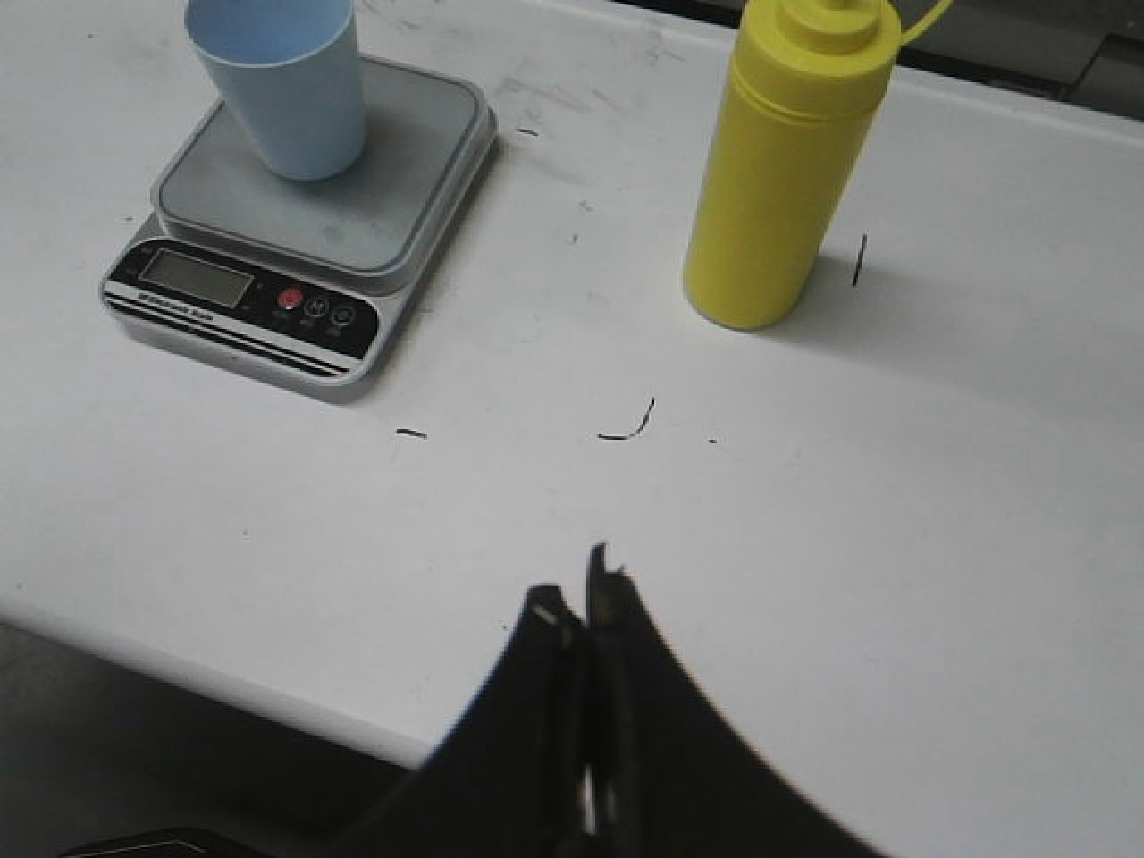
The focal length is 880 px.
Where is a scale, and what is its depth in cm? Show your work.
Position in the image: (263, 276)
Edge pixels: (181, 148), (425, 273)
Size in pixels = sqrt((425 - 181)^2 + (273 - 148)^2) = 274 px
Physical size: about 14.8 cm
Distance = focal length * physical size / size in pixels = 880 * 14.8 / 274 = 47.5 cm
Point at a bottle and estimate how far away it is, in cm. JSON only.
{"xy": [812, 61], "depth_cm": 32.4}
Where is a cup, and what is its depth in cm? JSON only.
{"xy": [299, 99], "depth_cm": 40.2}
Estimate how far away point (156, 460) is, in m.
0.423
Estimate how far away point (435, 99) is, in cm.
49.3
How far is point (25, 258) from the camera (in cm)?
48.0
